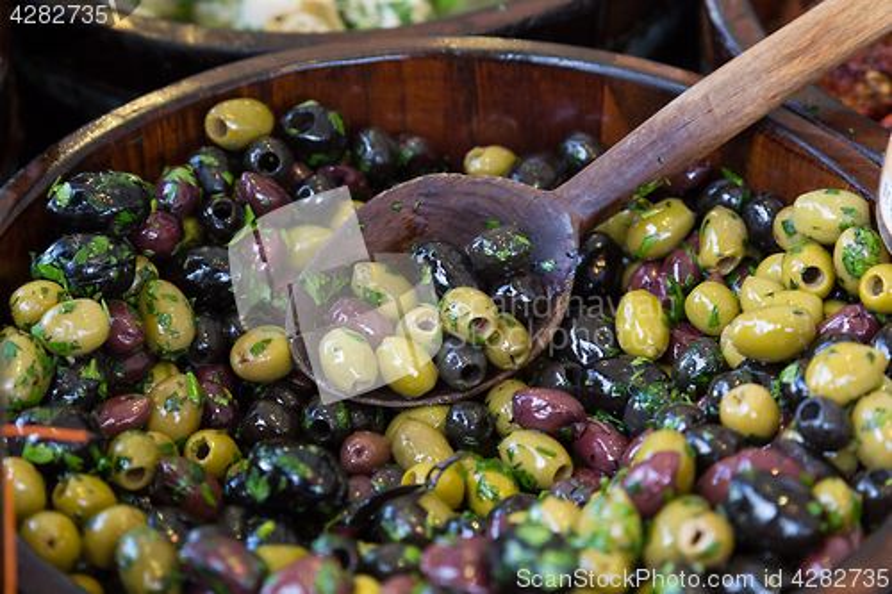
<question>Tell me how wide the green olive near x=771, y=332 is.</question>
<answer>15mm.</answer>
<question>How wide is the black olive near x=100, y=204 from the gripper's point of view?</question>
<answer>17mm.</answer>
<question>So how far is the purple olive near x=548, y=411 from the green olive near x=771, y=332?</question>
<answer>66mm.</answer>
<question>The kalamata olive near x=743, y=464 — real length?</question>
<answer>25mm.</answer>
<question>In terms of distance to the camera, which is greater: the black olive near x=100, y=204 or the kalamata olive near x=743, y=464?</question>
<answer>The black olive.</answer>
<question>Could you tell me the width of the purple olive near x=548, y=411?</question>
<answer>12mm.</answer>
